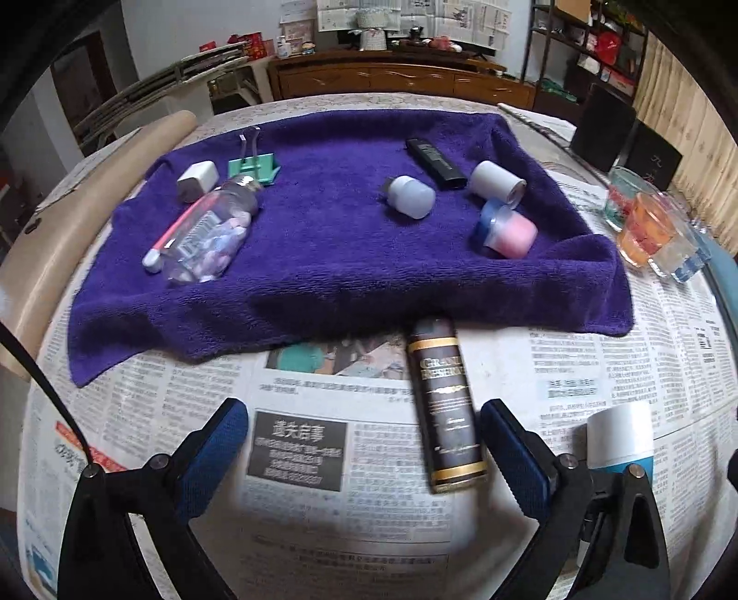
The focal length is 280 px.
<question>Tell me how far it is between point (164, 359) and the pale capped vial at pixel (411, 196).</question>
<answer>171 mm</answer>
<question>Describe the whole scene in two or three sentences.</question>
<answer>A table covered with printed newspaper has a purple towel spread on it, with small bottles, containers and a green binder clip resting on top. A dark bottle with gold lettering lies in front of the towel near the gripper's fingers, and some colorful glasses stand to the right. In the background are a wooden cabinet, shelves and a curtain.</answer>
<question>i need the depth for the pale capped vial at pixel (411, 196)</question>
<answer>156 mm</answer>
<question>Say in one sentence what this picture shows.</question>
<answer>A two-fingered gripper is positioned over a newspaper-covered table that holds a purple towel and an assortment of small household items.</answer>
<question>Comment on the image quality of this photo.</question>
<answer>The wide-angle view is evenly lit but slightly soft, with curved distortion and dark corners.</answer>
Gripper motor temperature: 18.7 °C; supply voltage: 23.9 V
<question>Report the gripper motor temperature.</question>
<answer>18.7 °C</answer>
